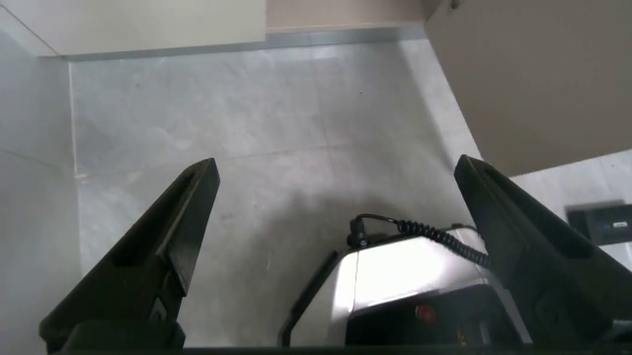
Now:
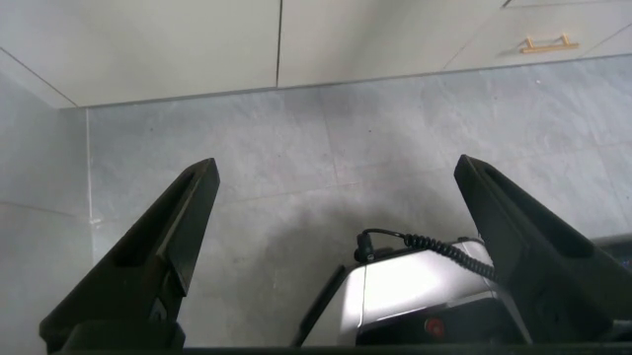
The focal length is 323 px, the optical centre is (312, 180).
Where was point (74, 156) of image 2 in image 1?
[57, 107]
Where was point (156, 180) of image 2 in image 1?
[143, 137]
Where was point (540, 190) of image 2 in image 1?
hidden
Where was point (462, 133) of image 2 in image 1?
[453, 98]
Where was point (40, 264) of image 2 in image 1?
[23, 211]
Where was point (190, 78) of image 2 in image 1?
[175, 26]
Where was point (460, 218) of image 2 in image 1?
[448, 182]
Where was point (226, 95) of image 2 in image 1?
[215, 52]
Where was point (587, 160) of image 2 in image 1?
hidden
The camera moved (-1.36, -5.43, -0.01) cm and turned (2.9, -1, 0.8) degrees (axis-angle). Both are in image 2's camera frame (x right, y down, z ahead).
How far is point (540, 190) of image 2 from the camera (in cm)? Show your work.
Match in image 1: hidden, so can't triangulate
Estimated depth ≈ 84.3 cm
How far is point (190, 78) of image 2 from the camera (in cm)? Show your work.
Match in image 1: (175, 26)
Lens distortion: small
Corrected for the turn = (175, 26) rotated by (-2.9, 1, -0.8) degrees = (183, 48)
Shift in y = 48 − 78 = -30 px
Pixels from centre = 48 − 180 = -132 px
Depth = (focal length × move down − pixels from centre × move ahead) ÷ shift = (323 × (-5.43) − (-132) × (-0.01)) ÷ (-30) = (-1753.89 − 1.32) ÷ (-30) = -1755.21 ÷ (-30) = 58.5 cm
